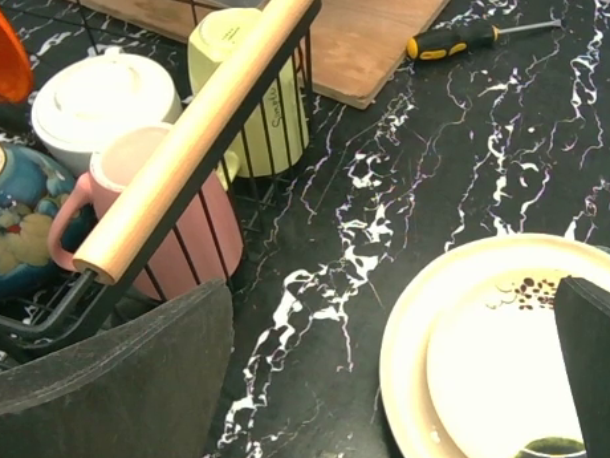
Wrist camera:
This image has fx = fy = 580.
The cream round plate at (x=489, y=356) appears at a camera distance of 14 in.
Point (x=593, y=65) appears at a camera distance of 22 in.
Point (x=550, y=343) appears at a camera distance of 14 in.
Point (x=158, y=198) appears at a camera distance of 10 in.
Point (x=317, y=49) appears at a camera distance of 23 in.
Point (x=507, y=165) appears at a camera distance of 20 in.
